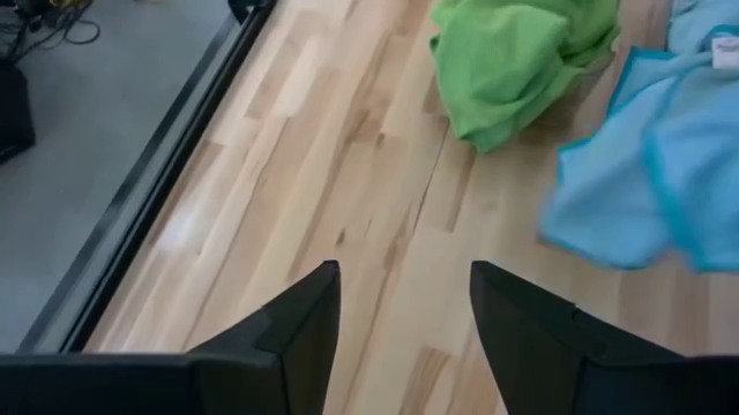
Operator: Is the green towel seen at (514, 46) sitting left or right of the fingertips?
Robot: right
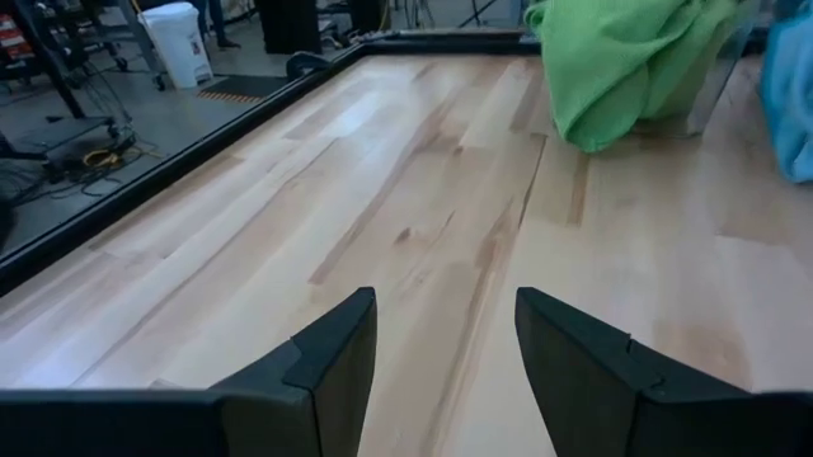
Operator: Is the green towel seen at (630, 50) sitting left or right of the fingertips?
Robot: right
